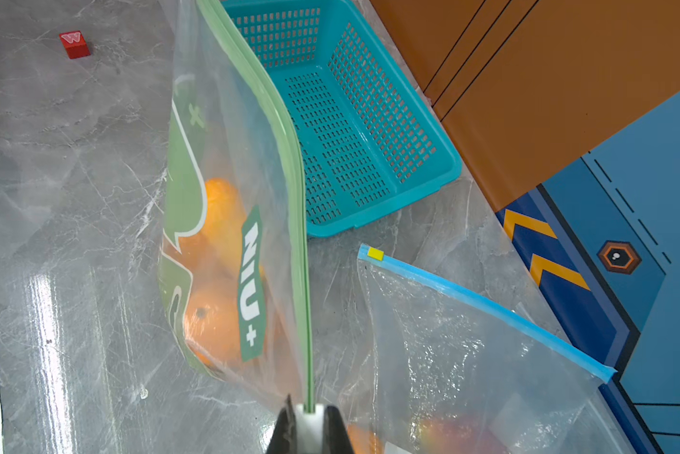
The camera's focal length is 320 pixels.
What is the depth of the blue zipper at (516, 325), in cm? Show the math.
True span ≈ 26.4 cm
Edges: (360, 247), (612, 374)
Span in pixels = √((612 − 360)² + (374 − 247)²) = 282 px
Distance from the camera = focal length × true span ÷ span in pixels = 320 × 26.4 ÷ 282 = 30.0 cm
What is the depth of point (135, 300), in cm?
37.7
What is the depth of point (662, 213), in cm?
39.3
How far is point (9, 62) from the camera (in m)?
0.452
